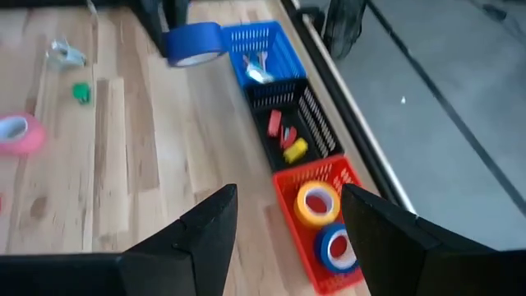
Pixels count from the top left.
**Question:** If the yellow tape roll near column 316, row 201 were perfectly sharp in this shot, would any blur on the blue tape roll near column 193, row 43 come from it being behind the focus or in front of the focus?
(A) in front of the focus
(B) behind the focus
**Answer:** (A)

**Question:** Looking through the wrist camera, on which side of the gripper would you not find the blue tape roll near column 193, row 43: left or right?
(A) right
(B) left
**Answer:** (A)

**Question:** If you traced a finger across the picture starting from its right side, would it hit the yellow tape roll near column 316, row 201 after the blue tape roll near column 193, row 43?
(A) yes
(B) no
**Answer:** (B)

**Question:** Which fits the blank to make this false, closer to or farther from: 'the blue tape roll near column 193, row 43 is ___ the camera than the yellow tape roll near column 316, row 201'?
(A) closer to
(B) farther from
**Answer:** (B)

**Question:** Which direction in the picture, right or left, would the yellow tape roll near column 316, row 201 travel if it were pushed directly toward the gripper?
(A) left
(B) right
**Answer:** (A)

